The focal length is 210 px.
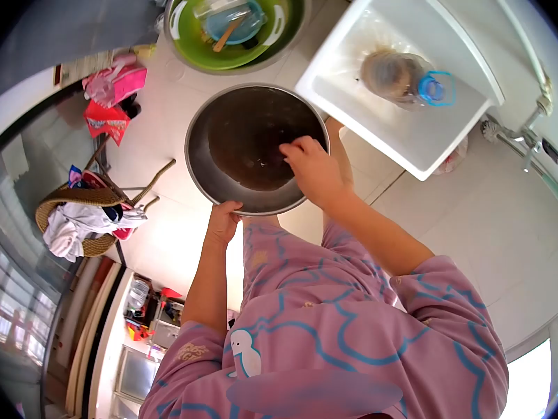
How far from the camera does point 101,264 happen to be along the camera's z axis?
6.852 feet

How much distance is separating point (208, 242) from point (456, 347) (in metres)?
0.461

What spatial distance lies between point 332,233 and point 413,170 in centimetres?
31.1

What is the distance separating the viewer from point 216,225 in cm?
44.3

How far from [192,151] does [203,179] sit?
6.6 cm

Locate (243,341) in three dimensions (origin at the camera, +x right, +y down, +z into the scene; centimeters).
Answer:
(-3.8, 13.6, 18.9)

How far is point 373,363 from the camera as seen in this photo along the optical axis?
13.9 cm

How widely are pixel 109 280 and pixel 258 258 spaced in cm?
246.1

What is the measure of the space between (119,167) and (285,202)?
45.50 inches

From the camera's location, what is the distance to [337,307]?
22.5 cm

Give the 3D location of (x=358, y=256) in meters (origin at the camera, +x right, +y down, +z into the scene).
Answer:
(0.196, 0.114, 0.492)

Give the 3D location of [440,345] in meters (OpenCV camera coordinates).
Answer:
(0.159, 0.131, 0.132)

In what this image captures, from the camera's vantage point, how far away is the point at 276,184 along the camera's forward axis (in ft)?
1.640

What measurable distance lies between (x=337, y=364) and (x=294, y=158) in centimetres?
30.6

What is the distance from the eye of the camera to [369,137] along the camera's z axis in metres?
0.491

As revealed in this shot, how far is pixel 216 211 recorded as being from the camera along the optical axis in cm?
45.0

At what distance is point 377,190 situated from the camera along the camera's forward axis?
46.09 inches

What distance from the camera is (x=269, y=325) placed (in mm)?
212
